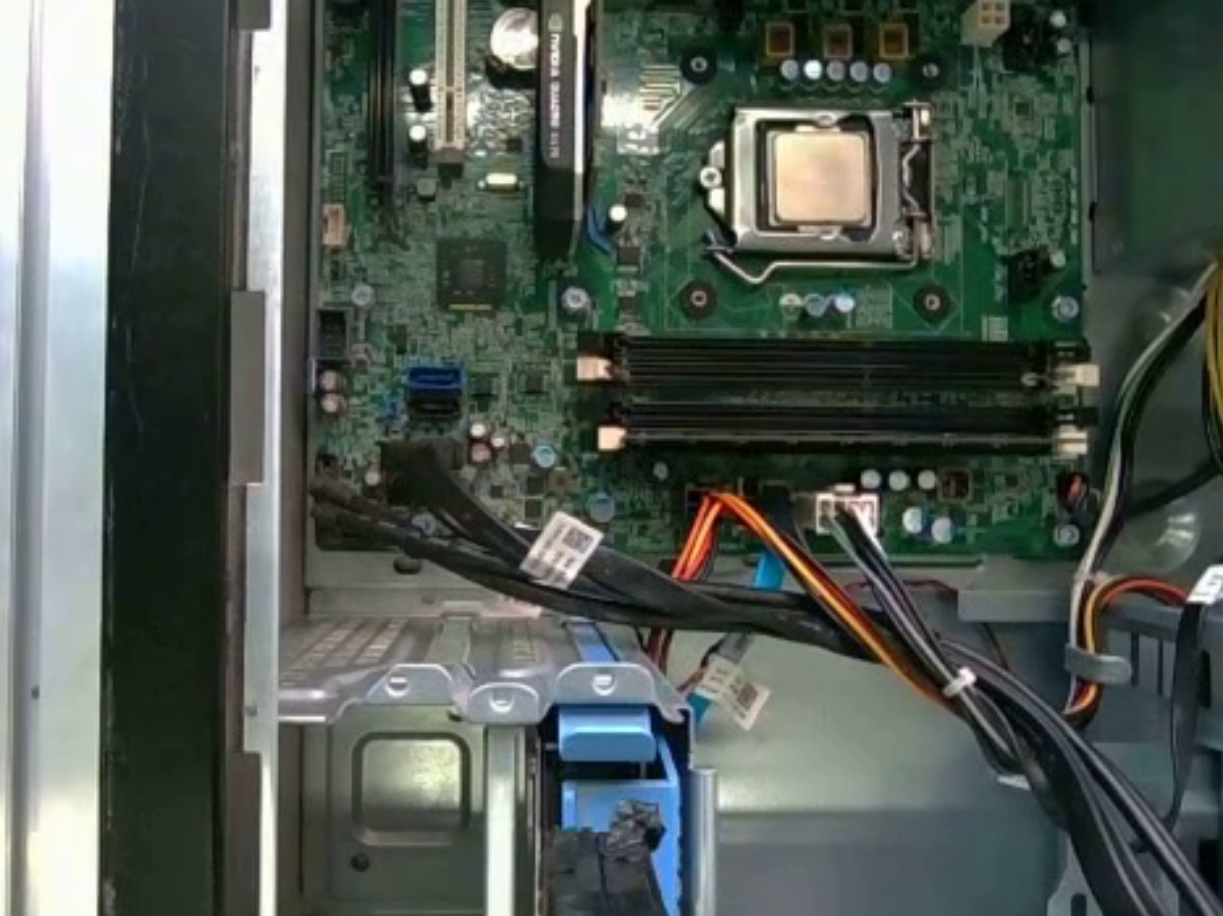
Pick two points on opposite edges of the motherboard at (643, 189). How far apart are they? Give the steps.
Physical span ~ 24.4 cm
Edge pixels: (321, 187), (1082, 194)
Apparent span = sqrt((1082 - 321)**2 + (194 - 187)**2) = 761 px
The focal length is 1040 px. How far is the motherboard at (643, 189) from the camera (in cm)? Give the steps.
Distance from the camera = focal length * physical span / apparent span = 1040 * 24.4 / 761 = 33.3 cm
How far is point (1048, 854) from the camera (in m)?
0.346
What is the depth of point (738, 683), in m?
0.289
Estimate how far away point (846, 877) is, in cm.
34.3
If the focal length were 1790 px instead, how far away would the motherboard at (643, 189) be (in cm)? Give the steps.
Distance from the camera = focal length * physical span / apparent span = 1790 * 24.4 / 761 = 57.4 cm
